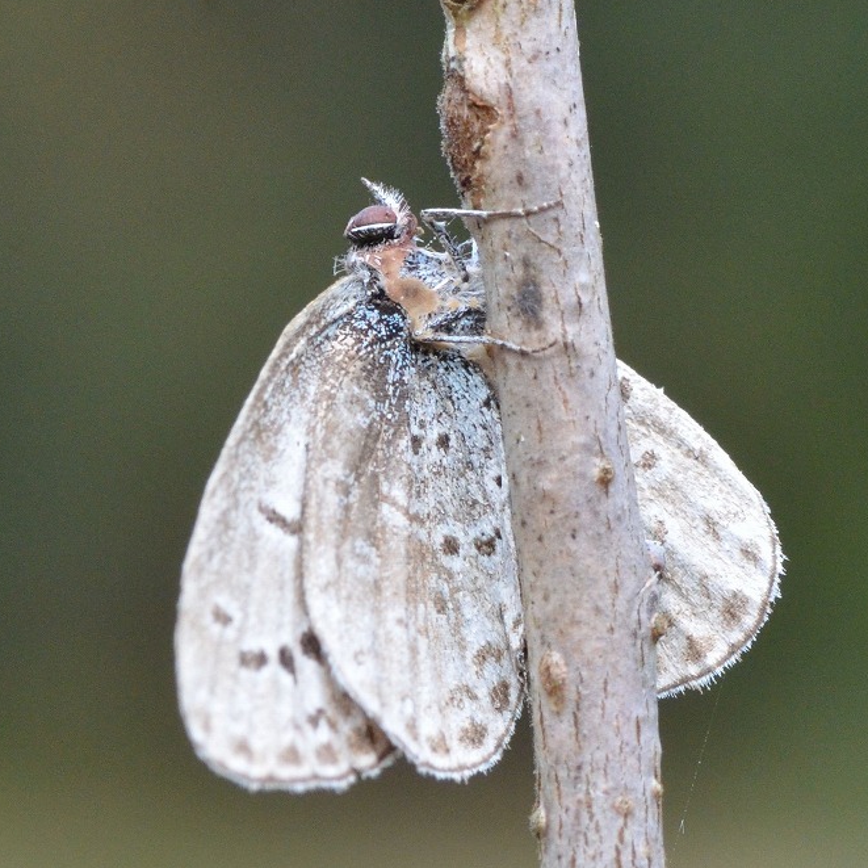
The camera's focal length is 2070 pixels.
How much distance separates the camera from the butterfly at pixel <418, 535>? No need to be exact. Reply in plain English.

Its depth is about 52 mm.

